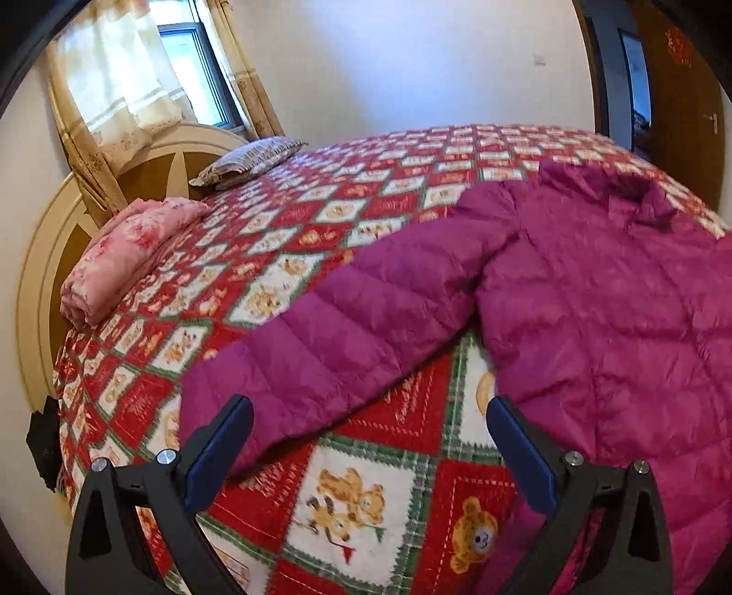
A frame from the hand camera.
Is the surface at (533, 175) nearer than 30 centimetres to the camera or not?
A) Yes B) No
B) No
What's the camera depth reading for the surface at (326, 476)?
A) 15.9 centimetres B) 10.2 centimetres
A) 15.9 centimetres
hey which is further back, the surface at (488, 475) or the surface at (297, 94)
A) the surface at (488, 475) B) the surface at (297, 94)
B) the surface at (297, 94)
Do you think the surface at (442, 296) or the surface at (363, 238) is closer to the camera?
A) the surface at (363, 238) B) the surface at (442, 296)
B) the surface at (442, 296)
